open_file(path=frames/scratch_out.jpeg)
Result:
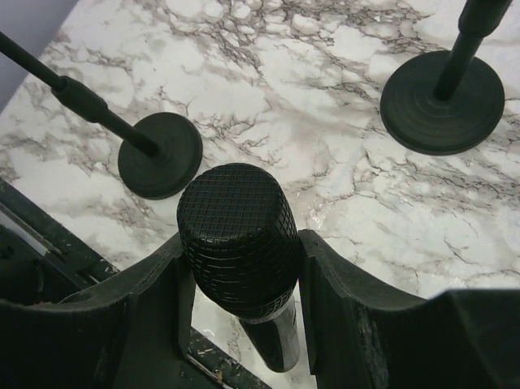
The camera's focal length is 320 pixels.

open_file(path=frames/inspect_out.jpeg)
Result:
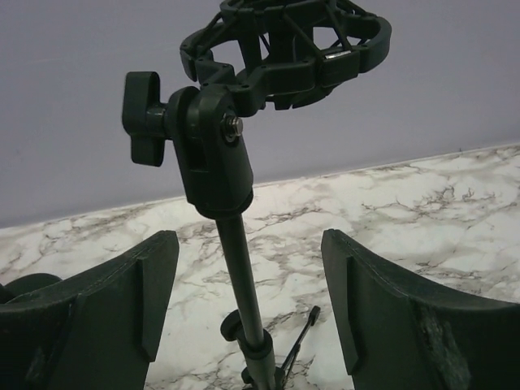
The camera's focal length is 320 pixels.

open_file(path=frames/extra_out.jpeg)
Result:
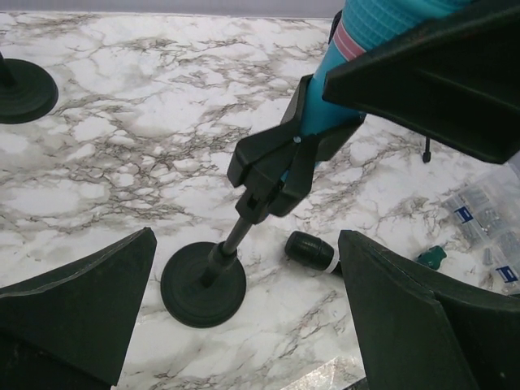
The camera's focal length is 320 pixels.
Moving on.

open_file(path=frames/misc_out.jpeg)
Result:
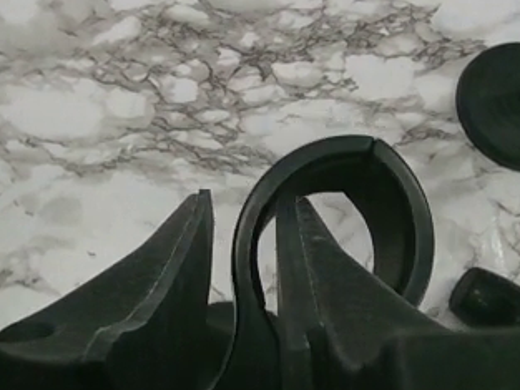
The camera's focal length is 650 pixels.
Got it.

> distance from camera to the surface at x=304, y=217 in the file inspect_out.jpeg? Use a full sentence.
In camera coordinates, the surface at x=304, y=217 in the file inspect_out.jpeg has a depth of 47.5 centimetres.
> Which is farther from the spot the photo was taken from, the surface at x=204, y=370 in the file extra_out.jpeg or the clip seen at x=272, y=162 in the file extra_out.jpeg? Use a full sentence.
Between the surface at x=204, y=370 in the file extra_out.jpeg and the clip seen at x=272, y=162 in the file extra_out.jpeg, the greater distance from the camera belongs to the surface at x=204, y=370 in the file extra_out.jpeg.
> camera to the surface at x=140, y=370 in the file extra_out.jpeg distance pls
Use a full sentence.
Seen from the camera, the surface at x=140, y=370 in the file extra_out.jpeg lies at a depth of 35.5 centimetres.
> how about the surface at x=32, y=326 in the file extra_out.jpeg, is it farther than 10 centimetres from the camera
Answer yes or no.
no
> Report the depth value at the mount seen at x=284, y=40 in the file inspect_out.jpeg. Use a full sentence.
The mount seen at x=284, y=40 in the file inspect_out.jpeg appears at a camera distance of 12.9 centimetres.
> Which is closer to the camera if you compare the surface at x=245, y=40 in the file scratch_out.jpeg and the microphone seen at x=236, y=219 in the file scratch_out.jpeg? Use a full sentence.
Between the microphone seen at x=236, y=219 in the file scratch_out.jpeg and the surface at x=245, y=40 in the file scratch_out.jpeg, the nearer to the camera turns out to be the microphone seen at x=236, y=219 in the file scratch_out.jpeg.
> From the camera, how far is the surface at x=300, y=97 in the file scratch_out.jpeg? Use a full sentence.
The distance between the lens and the surface at x=300, y=97 in the file scratch_out.jpeg is 36.1 centimetres.
